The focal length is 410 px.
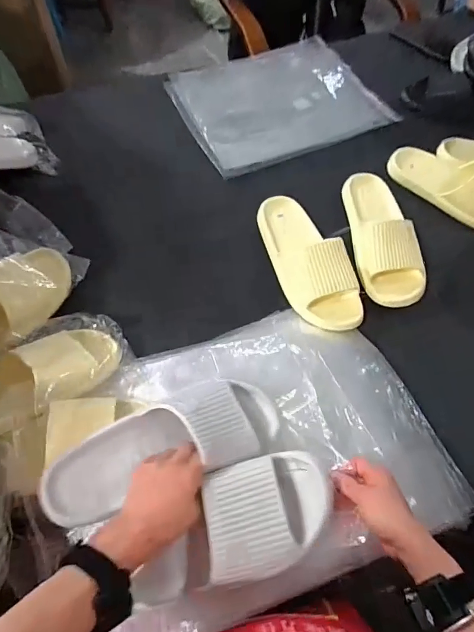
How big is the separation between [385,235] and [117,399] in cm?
47.1

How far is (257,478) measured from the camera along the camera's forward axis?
1.475 ft

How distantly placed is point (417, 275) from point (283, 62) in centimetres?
59.2

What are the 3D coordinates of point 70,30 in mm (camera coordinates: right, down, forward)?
(-879, -1504, 2172)

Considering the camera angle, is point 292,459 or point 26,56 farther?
point 26,56

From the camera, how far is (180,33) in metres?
2.375

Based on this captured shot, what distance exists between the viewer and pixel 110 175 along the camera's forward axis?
0.790 metres

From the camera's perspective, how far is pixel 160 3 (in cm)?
230.3

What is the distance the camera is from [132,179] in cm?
79.9

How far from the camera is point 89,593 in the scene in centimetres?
32.2

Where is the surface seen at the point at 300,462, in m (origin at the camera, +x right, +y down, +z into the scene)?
(0.074, 0.171, 0.479)

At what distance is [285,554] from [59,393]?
314mm

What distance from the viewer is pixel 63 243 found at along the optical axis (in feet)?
2.210

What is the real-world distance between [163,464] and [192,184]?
1.854 feet

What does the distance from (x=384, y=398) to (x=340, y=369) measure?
0.069 metres

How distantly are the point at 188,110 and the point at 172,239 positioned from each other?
0.266 metres

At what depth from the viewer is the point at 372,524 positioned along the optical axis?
1.411ft

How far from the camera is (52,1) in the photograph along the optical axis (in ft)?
6.641

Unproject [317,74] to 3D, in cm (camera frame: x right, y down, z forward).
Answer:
(17.6, -52.8, 90.4)

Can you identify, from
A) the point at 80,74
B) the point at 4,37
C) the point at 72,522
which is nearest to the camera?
the point at 72,522

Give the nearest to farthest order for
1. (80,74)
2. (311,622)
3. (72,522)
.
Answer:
(311,622) < (72,522) < (80,74)

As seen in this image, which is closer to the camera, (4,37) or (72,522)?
(72,522)

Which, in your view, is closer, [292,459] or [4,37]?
[292,459]
